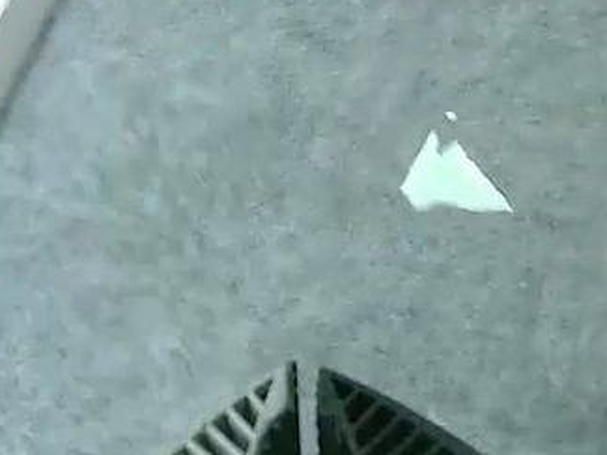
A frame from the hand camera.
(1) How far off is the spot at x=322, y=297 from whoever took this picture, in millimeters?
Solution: roughly 224 mm
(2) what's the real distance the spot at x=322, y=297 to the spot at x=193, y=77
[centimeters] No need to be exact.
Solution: roughly 9 cm
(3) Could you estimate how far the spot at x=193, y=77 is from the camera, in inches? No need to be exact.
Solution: roughly 11 in
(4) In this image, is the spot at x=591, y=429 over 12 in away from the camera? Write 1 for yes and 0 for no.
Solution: 0
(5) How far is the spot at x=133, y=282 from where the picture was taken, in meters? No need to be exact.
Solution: roughly 0.25 m
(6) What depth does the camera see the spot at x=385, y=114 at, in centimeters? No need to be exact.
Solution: roughly 24 cm
